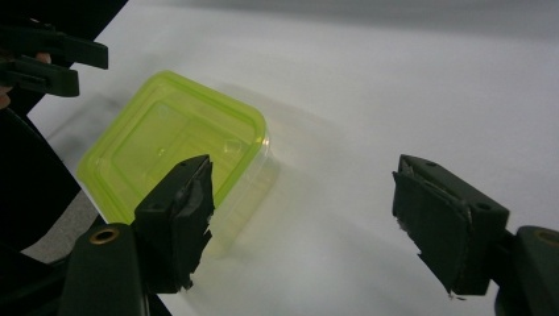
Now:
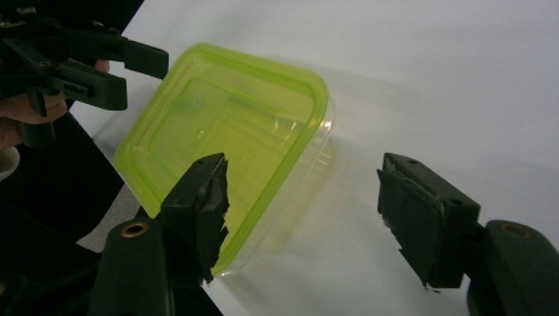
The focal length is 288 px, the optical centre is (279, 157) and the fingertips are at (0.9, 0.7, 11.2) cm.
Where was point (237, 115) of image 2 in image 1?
[195, 136]
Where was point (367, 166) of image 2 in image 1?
[300, 186]
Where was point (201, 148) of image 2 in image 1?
[161, 163]
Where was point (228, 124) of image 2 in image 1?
[187, 143]
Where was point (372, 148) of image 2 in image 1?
[303, 169]
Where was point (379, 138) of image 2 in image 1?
[306, 162]
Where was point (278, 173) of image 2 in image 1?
[223, 188]
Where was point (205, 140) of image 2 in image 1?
[165, 156]
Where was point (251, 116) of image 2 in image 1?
[206, 137]
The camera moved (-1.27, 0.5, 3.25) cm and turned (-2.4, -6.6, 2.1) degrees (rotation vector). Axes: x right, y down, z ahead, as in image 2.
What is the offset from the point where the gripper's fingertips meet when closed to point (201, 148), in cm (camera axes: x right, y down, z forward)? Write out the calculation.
Same point in image 1: (161, 163)
Lens distortion: small
Without the rotation = (161, 163) rotated by (2.4, 6.6, -2.1) degrees = (198, 154)
Shift in y = 154 - 148 = 6 px, too small to triangulate
Estimated depth ~ 23.0 cm
Right of the camera = (x - centre x) * depth / focal length = (201 - 279) * 23.0 / 288 = -6.2 cm
Down from the camera = (y - centre y) * depth / focal length = (148 - 157) * 23.0 / 288 = -0.7 cm
Offset = (right, down, depth) - fingertips = (-6.2, -0.7, 23.0) - (0.9, 0.7, 11.2) = (-7.1, -1.4, 11.8) cm
Between the fingers? no
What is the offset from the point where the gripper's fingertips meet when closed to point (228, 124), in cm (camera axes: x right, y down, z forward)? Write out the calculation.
Same point in image 1: (187, 143)
Lens distortion: small
Without the rotation = (187, 143) rotated by (2.4, 6.6, -2.1) degrees = (222, 134)
Shift in y = 134 - 124 = 10 px
Pixels from centre = 134 - 157 = -23 px
Depth = (focal length * move down - pixels from centre * move ahead) / shift = (288 * 0.5 - (-23) * 3.25) / 10 = (144 - (-74.75)) / 10 = 218.75 / 10 = 21.9 cm
Right of the camera = (x - centre x) * depth / focal length = (228 - 279) * 21.9 / 288 = -3.9 cm
Down from the camera = (y - centre y) * depth / focal length = (124 - 157) * 21.9 / 288 = -2.5 cm
Offset = (right, down, depth) - fingertips = (-3.9, -2.5, 21.9) - (0.9, 0.7, 11.2) = (-4.8, -3.2, 10.7) cm
Between the fingers? no
